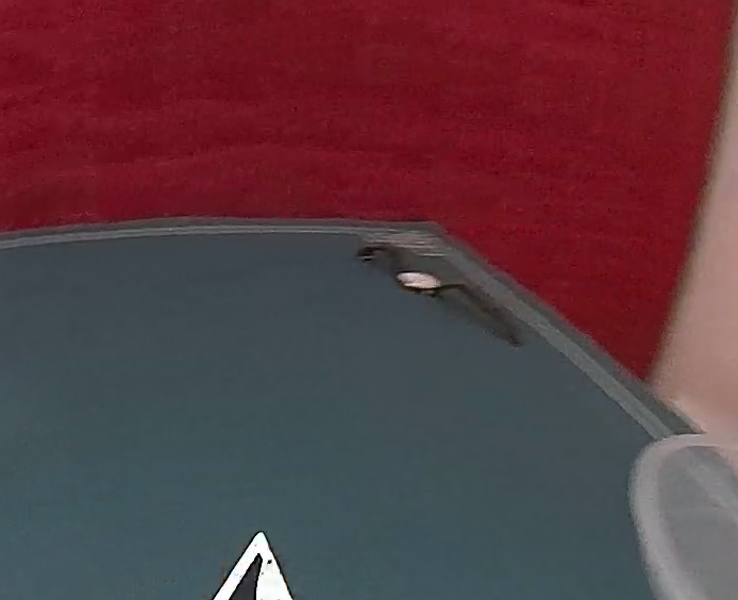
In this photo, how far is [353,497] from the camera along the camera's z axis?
0.301 m

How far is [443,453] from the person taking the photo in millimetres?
353

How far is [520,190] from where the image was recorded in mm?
810

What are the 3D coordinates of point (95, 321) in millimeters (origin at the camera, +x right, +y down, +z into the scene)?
(-182, 9, 417)

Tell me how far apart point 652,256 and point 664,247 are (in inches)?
1.23

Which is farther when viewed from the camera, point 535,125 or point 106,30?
point 535,125

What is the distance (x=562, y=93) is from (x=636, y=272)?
0.319 metres

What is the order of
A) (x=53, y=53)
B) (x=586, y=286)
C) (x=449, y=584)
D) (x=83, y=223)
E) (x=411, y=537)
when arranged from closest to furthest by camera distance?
(x=449, y=584) < (x=411, y=537) < (x=53, y=53) < (x=83, y=223) < (x=586, y=286)

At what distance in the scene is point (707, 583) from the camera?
30.0cm

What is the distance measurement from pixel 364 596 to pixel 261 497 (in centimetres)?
7.1

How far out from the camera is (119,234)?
57.3cm

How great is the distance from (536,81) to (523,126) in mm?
60

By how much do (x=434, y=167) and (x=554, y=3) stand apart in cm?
27.3

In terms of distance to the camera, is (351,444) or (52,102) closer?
(351,444)

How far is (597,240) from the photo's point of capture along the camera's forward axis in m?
0.895

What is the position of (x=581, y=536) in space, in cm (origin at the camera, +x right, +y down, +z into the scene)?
(11.4, 11.3, 31.2)

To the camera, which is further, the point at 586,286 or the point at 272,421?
the point at 586,286

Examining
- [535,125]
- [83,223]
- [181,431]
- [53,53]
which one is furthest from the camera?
[535,125]

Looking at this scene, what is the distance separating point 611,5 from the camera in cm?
76.1

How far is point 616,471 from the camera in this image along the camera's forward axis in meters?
0.376

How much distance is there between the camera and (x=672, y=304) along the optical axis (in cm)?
103.6

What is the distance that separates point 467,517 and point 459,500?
0.012 metres

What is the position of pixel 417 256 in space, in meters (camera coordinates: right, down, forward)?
(0.048, -0.043, 0.648)
